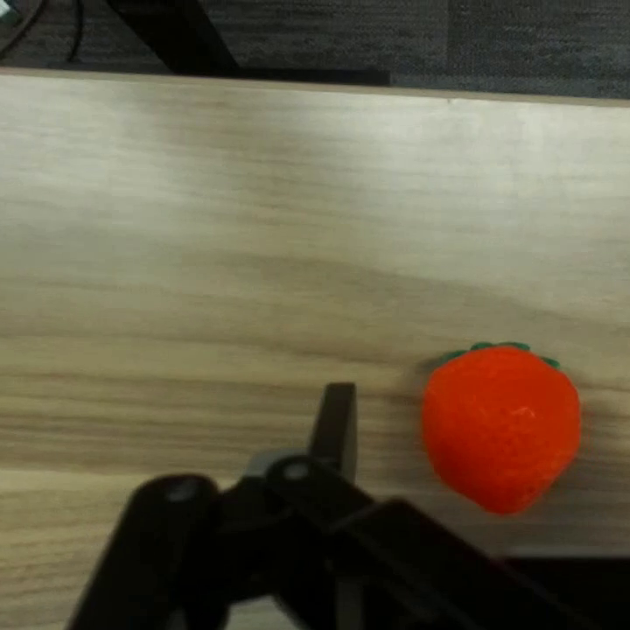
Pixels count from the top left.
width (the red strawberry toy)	4.4 centimeters
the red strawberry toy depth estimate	16.9 centimeters
